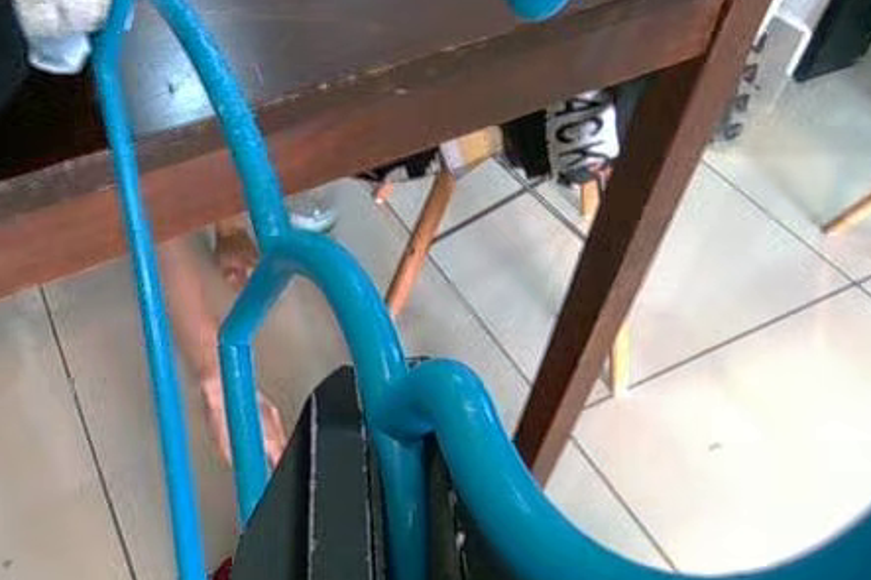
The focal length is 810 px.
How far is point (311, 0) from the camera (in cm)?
40.3
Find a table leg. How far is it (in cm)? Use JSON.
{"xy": [687, 97], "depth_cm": 52.0}
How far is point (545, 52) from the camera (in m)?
0.429
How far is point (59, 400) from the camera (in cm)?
109.5
